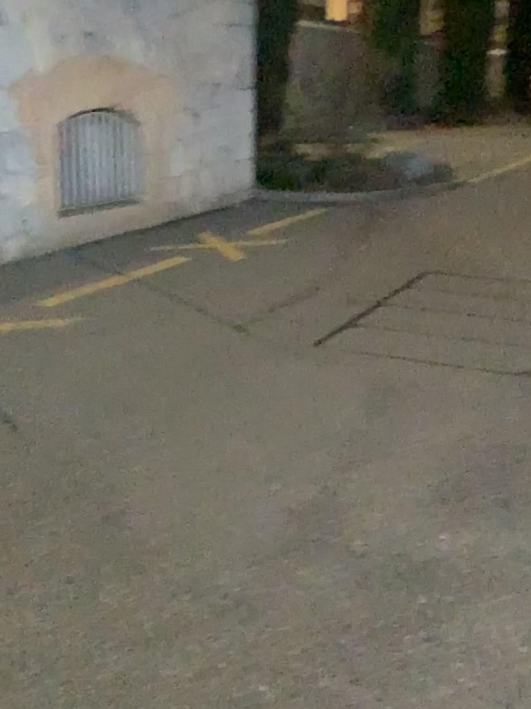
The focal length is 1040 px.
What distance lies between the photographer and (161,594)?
9.75 ft

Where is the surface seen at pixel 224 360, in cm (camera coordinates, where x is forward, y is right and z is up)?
(484, -19, -3)

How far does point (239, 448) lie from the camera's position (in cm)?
399

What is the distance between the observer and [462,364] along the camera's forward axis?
4836mm

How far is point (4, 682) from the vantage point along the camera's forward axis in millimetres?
2565

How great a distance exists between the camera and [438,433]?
4158 mm

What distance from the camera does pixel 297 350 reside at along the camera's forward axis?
16.3 feet

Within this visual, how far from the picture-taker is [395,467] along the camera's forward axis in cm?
386

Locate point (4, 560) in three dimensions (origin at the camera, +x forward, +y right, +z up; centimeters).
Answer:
(315, -79, -62)

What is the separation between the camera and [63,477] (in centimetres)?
371

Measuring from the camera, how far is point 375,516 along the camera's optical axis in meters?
3.48

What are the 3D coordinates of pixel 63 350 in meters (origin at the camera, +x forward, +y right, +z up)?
(4.94, -0.96, 0.02)
